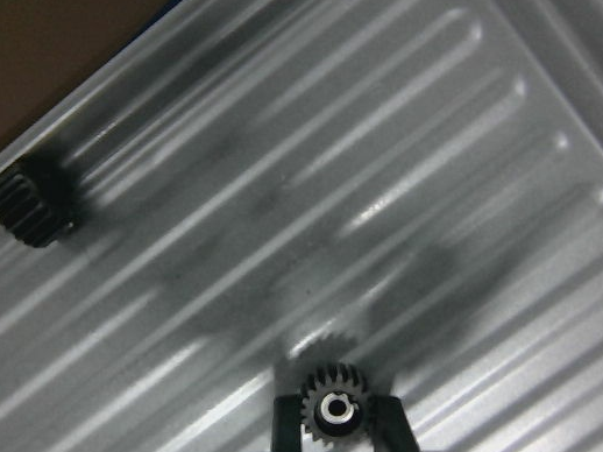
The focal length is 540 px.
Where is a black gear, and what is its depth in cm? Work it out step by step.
Position in the image: (334, 393)
Opposite edges: (335, 364), (335, 443)
Apparent span = 443 - 364 = 79 px
Physical span: about 2.1 cm
Depth = focal length * physical span / apparent span = 540 * 2.1 / 79 = 14.4 cm
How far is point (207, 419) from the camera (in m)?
0.162
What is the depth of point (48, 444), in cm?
16.5
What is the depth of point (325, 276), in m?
0.157
